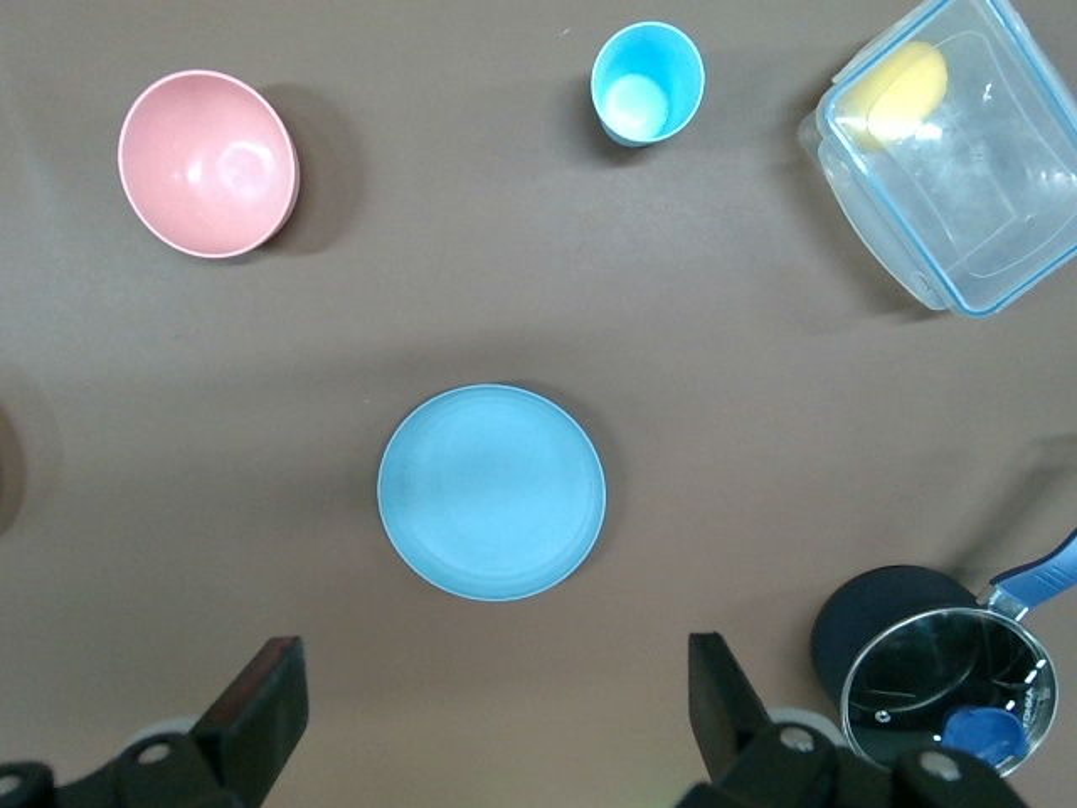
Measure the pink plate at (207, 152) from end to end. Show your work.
Actual size ≈ 13.9 cm
Edges: (130, 202), (283, 125)
Size in the image = sqrt((283 - 130)^2 + (202 - 125)^2) = 171 px
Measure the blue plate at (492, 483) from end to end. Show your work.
Actual size ≈ 20.5 cm
Edges: (377, 492), (604, 492)
Size in the image = 604 - 377 = 227 px
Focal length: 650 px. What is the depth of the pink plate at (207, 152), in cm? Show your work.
Depth = focal length * actual size / size in the image = 650 * 13.9 / 171 = 52.8 cm
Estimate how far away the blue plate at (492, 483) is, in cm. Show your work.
Depth = focal length * actual size / size in the image = 650 * 20.5 / 227 = 58.7 cm
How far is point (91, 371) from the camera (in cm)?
59.4
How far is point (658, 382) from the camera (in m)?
0.576
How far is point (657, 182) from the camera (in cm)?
54.2
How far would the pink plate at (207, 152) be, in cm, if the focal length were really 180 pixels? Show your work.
Depth = focal length * actual size / size in the image = 180 * 13.9 / 171 = 14.6 cm
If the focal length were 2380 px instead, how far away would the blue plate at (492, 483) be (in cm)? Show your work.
Depth = focal length * actual size / size in the image = 2380 * 20.5 / 227 = 214.9 cm
